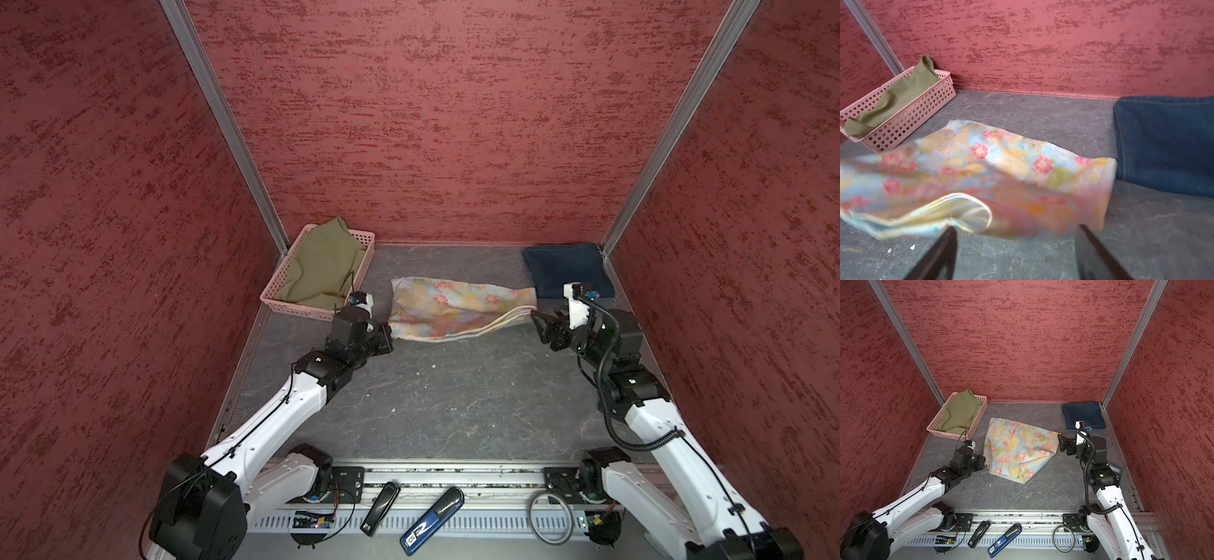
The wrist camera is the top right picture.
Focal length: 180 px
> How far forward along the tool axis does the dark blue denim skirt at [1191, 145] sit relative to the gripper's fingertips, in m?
~0.209 m
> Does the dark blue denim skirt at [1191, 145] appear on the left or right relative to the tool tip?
Right
